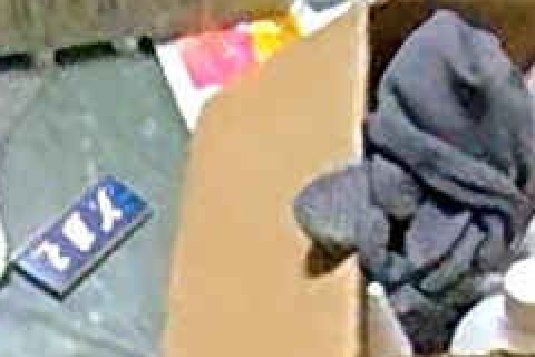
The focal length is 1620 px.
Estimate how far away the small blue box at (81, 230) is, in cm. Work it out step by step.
Edge pixels: (33, 283), (133, 189)
True size ≈ 5.2 cm
Size in pixels = sqrt((133 - 33)^2 + (283 - 189)^2) = 137 px
Distance = focal length * true size / size in pixels = 1620 * 5.2 / 137 = 61.5 cm
